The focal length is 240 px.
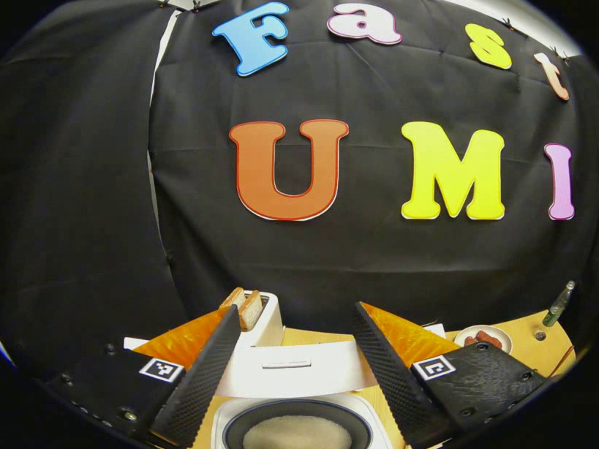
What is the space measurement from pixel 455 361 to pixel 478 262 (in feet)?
2.18

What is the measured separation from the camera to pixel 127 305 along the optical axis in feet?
1.70

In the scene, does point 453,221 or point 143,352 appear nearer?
point 143,352

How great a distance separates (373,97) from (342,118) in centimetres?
11.2

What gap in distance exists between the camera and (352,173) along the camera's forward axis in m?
0.56

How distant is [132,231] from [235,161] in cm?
37.6

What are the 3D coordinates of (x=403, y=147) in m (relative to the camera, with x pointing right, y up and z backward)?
(0.267, 0.222, -0.525)

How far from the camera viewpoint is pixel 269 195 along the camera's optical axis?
60.0cm

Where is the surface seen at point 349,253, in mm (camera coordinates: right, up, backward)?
(131, -87, -602)

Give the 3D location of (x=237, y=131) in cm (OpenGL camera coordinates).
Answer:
(-17.0, 28.3, -57.1)

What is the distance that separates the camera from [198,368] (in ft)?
0.24

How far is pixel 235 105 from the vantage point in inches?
21.81

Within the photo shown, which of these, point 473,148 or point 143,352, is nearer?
point 143,352

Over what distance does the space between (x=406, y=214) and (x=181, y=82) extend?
2.619ft

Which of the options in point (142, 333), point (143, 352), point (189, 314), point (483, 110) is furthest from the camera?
point (189, 314)

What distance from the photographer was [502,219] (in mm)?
492

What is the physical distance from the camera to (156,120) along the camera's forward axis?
543 millimetres

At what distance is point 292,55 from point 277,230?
0.57m

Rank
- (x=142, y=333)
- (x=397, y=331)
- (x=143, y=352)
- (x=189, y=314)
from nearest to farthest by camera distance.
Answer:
(x=143, y=352) → (x=397, y=331) → (x=142, y=333) → (x=189, y=314)

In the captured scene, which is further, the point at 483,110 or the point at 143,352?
the point at 483,110

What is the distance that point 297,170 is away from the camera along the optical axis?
0.58 meters

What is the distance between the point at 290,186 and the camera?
0.59 meters

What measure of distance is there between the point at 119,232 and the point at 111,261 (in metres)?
0.10
